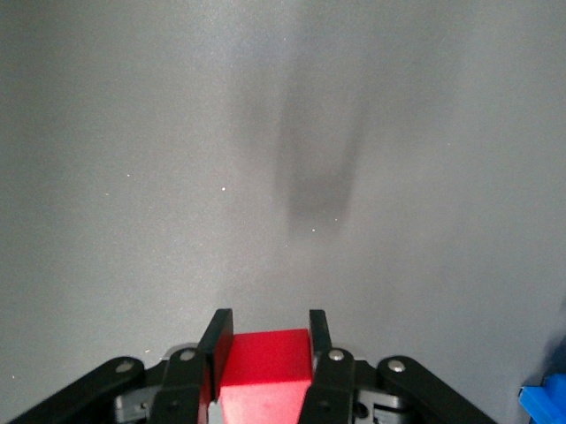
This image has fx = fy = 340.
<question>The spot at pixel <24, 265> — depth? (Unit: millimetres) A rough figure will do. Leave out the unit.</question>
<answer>240</answer>
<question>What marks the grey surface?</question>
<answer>Tiny bright specks</answer>
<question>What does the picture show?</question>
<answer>A black gripper holds a red block over a plain grey surface, with part of a blue object at the right edge.</answer>
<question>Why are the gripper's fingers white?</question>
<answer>The gripper's fingers are black, not white.</answer>
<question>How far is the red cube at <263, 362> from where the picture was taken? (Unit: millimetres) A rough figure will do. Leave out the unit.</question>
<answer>130</answer>
